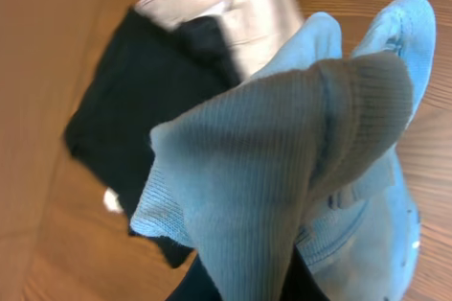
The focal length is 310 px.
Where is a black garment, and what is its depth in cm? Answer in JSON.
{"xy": [166, 70], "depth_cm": 31.1}
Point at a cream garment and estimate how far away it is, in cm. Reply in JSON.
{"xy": [251, 0], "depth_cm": 29.2}
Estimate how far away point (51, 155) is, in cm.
53.4
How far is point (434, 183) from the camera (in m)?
0.33
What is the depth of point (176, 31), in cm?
33.2
